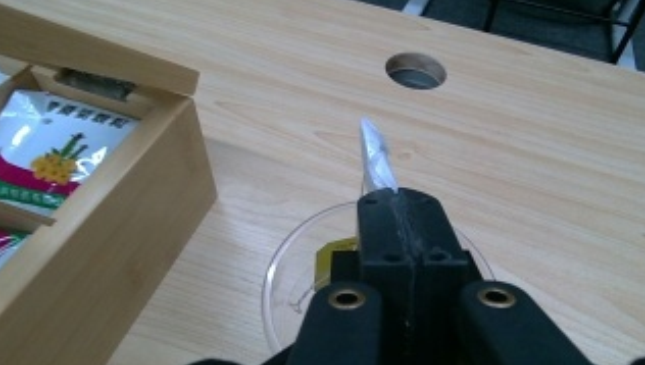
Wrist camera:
Find the depth of the spot at (70, 259). Use cm. Roughly is fine. Roughly 17 cm.
Camera distance of the spot at (109, 80) (cm)? Roughly is fine. About 22 cm from the camera.
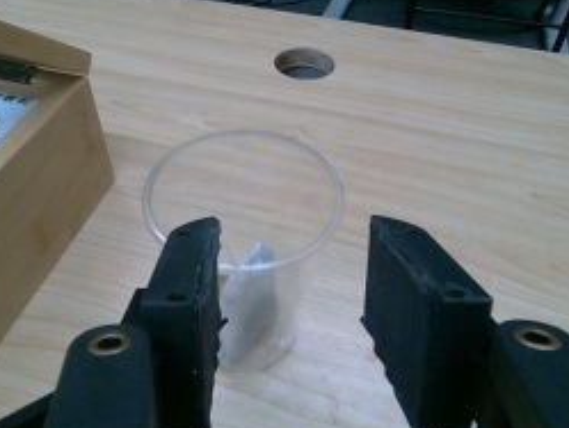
Find the depth of the tea bag near (254, 280). Use cm. Roughly is fine. Roughly 16 cm.
Camera distance of the spot at (394, 298) (cm)? Roughly is fine. About 9 cm from the camera.
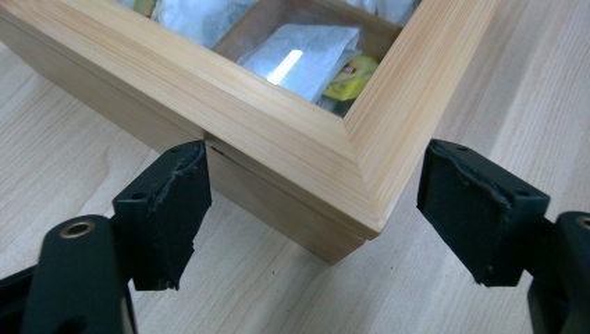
Find the depth of the pale wooden compartmented tea box near (292, 148). Use cm. Roughly is fine. Roughly 9 cm.
Camera distance of the spot at (137, 187) (cm)? Roughly is fine. About 7 cm from the camera.
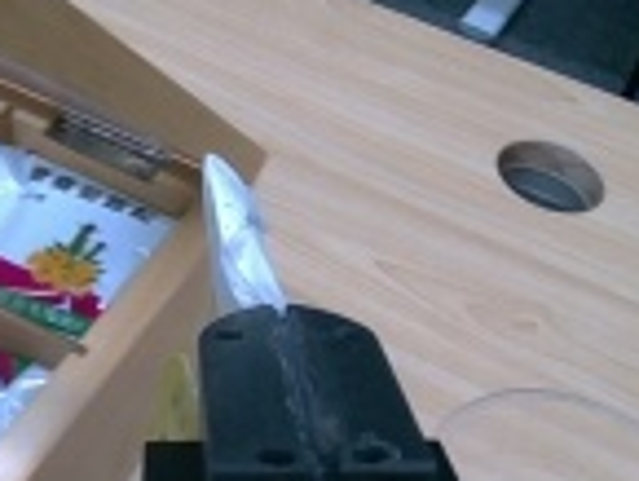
Find the depth of the spot at (398, 121). Use cm. Roughly is fine. Roughly 46 cm.
Camera distance of the spot at (570, 121) (cm)? Roughly is fine. About 49 cm from the camera.
